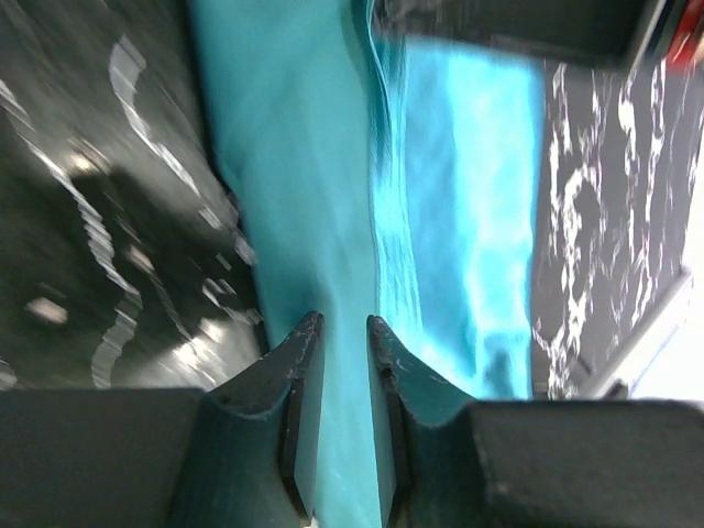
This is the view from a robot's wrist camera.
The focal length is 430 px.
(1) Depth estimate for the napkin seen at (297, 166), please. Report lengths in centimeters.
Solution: Close to 14.7cm.
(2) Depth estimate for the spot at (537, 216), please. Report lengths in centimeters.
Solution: Close to 26.7cm.
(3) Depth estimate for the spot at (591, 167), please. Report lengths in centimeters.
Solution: Close to 29.6cm.
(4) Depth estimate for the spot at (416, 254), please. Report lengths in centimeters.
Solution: Close to 19.8cm.
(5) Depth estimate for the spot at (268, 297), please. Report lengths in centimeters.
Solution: Close to 15.6cm.
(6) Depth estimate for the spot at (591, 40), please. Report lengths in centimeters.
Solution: Close to 10.5cm.
